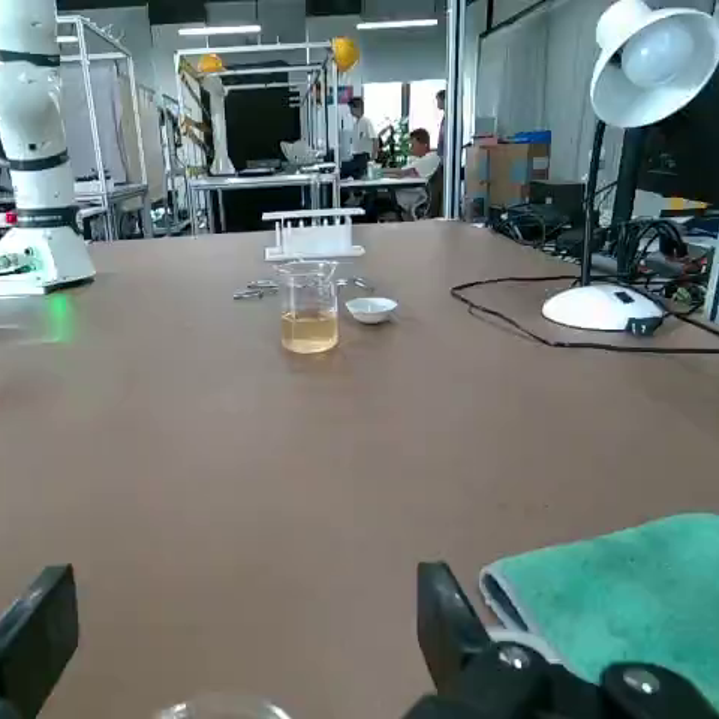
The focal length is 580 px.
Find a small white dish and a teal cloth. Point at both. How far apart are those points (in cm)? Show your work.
Small white dish: pixel (373, 310), depth ≈ 76.9 cm
Teal cloth: pixel (662, 592), depth ≈ 27.8 cm
Gap in the image plane ≈ 19.1 cm
Depth gap = 76.9 − 27.8 = 49.1 cm
Distance = √(gap in the image plane² + depth gap²) = √(19.1² + 49.1²) = 52.7 cm
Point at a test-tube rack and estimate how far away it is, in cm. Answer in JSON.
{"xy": [306, 232], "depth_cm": 129.7}
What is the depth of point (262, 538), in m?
0.363
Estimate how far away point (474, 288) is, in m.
0.945
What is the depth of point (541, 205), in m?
1.503
